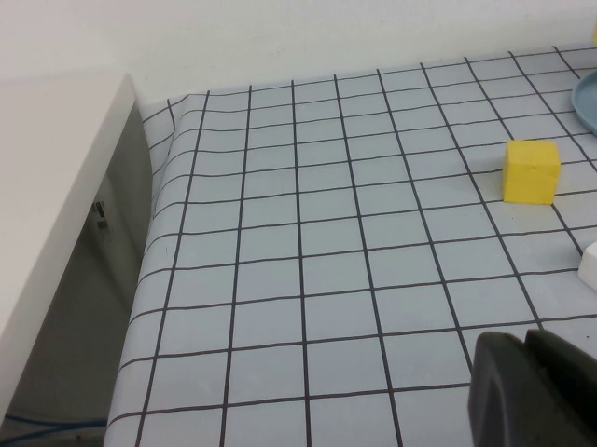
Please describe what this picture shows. The picture shows a white surface marked with black lines, with a yellow block and a few partly visible objects towards the right, a pale panel on the left, and a dark gripper in the lower right corner.
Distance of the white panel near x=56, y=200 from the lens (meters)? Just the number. 0.489
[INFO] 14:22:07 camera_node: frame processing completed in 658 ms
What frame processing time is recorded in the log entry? The recorded frame processing time is 658 ms.
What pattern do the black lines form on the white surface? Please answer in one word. Grid
